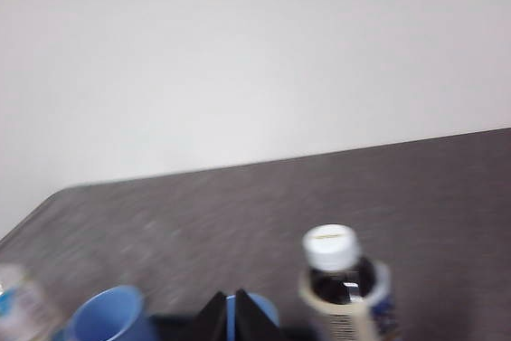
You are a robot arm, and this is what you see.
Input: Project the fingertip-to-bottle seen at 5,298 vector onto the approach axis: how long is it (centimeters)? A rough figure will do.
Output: 27
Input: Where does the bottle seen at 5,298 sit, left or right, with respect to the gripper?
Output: left
